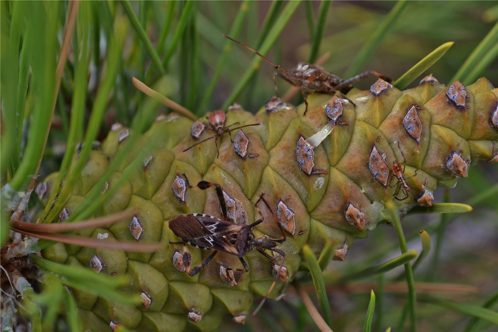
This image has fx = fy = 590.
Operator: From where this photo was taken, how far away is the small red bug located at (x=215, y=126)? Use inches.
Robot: 3.8in.
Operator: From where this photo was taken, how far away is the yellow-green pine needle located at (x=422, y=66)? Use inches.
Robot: 3.6in.
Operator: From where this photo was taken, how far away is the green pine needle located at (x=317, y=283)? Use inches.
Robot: 3.4in.
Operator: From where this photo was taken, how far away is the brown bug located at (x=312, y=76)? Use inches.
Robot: 4.0in.
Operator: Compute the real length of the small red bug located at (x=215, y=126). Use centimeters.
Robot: 1.4cm.
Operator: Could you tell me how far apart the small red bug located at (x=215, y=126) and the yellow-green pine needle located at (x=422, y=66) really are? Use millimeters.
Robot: 34mm.
